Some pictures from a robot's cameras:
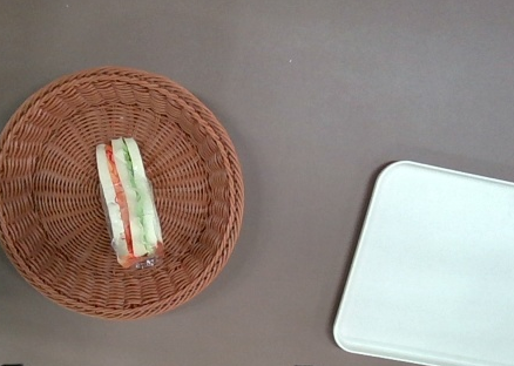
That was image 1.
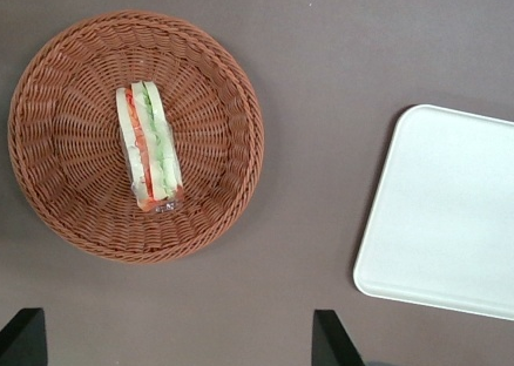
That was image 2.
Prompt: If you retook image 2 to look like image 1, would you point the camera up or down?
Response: Up

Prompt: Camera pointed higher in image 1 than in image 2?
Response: Yes

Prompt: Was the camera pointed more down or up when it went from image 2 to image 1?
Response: Up

